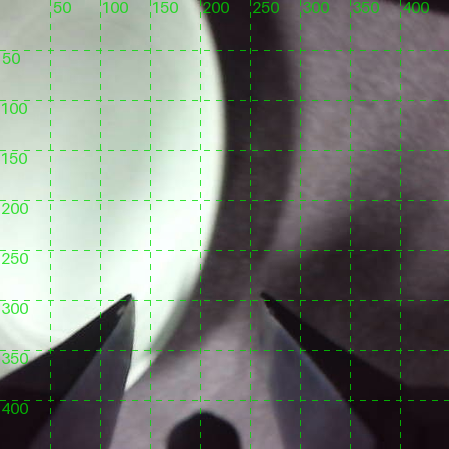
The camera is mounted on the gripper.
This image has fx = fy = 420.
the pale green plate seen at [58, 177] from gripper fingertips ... 108 millimeters
